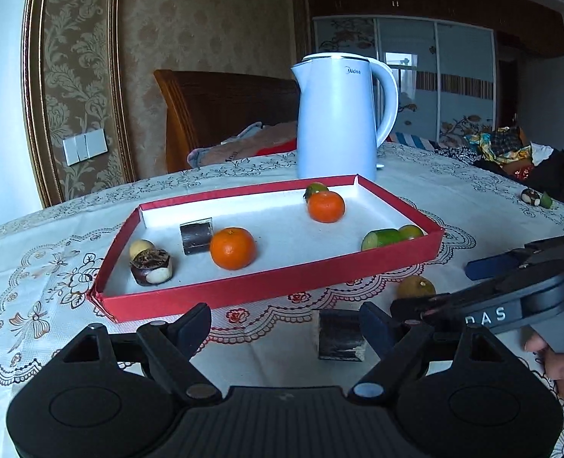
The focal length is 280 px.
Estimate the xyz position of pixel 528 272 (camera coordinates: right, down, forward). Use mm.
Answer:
(137, 23, 113)

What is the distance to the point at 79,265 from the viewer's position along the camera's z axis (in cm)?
28.0

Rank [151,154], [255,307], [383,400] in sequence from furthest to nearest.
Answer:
1. [151,154]
2. [255,307]
3. [383,400]

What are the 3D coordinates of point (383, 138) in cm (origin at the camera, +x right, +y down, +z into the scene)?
(19.6, -17.6, 51.1)

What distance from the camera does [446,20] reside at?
2321 mm

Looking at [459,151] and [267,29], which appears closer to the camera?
[459,151]

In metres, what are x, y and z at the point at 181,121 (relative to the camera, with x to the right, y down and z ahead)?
(-0.433, -0.465, 1.112)

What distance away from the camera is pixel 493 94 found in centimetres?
245.6

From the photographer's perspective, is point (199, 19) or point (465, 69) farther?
point (465, 69)

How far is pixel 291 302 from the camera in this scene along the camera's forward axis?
8.72 inches

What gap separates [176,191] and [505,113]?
12.516 ft

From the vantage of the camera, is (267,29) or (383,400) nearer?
(383,400)

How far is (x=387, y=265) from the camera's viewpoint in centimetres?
24.4

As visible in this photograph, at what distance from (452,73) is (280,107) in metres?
2.33

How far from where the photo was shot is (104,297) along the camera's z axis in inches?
7.01

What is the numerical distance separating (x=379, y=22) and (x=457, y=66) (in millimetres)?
1105

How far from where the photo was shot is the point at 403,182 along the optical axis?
483 millimetres

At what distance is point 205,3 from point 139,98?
79.2cm

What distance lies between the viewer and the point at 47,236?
357mm

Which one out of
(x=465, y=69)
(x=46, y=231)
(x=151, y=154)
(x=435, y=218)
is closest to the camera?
(x=435, y=218)

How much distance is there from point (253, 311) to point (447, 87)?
3.68 m

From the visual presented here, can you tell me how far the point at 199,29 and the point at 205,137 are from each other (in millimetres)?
679

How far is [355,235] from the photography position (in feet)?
1.03
